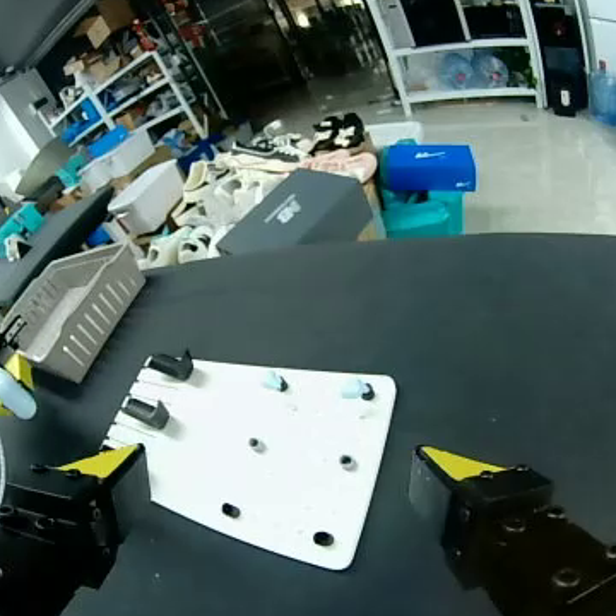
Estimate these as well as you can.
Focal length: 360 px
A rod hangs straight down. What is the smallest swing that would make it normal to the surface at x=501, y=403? 0°.
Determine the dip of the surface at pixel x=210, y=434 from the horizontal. 0°.
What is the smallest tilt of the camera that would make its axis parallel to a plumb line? 47°.
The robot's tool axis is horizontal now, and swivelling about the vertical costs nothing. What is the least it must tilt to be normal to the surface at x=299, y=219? 83°.
